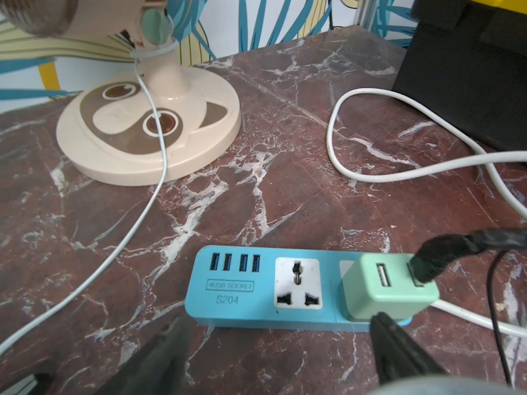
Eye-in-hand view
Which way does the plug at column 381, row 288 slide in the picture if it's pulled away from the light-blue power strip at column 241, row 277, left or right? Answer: Right
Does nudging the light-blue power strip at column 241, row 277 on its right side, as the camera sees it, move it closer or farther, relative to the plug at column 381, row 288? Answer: Farther
